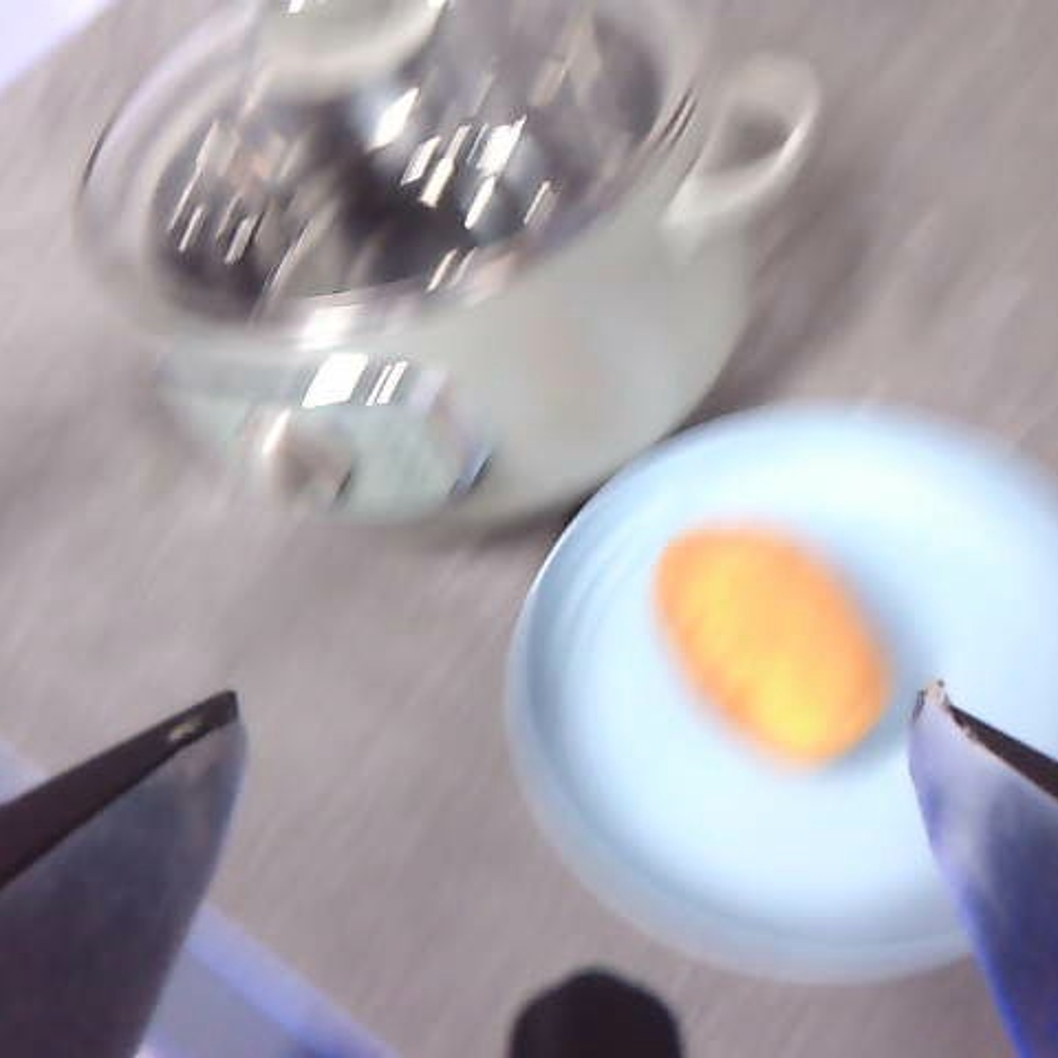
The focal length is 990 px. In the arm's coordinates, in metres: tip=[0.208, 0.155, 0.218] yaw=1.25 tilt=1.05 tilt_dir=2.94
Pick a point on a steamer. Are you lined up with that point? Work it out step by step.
Steamer: pixel (563, 375)
Where the gripper would land if lowered straight down: (706, 1041)
Error right in the picture ≈ -0.027 m
Error up in the picture ≈ 0.187 m
Picture right, in the arm's axes = (cos(yaw), sin(yaw)) = (cos(1.25), sin(1.25)) = (0.315, 0.949)
Picture up, in the arm's axes = (-sin(yaw), cos(yaw)) = (-0.949, 0.315)
Move = error right × picture right + error up × picture up = -0.027 × (0.315, 0.949) + 0.187 × (-0.949, 0.315) = (-0.186, 0.033) m
Goal = tip + move = (0.208, 0.155) + (-0.186, 0.033) = (0.022, 0.188) m
Length of the move = √((-0.186)² + 0.033²) = 0.189 m
Lined up (within 0.02 m)? 0.189 ≥ 0.02, so no
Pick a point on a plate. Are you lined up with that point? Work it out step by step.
Plate: pixel (1003, 552)
Where the gripper would land if lowered straight down: (706, 1041)
Error right in the picture ≈ 0.116 m
Error up in the picture ≈ 0.148 m
Picture right, in the arm's axes = (cos(yaw), sin(yaw)) = (cos(1.25), sin(1.25)) = (0.315, 0.949)
Picture up, in the arm's axes = (-sin(yaw), cos(yaw)) = (-0.949, 0.315)
Move = error right × picture right + error up × picture up = 0.116 × (0.315, 0.949) + 0.148 × (-0.949, 0.315) = (-0.104, 0.157) m
Goal = tip + move = (0.208, 0.155) + (-0.104, 0.157) = (0.104, 0.312) m
Length of the move = √((-0.104)² + 0.157²) = 0.188 m
Lined up (within 0.02 m)? 0.188 ≥ 0.02, so no
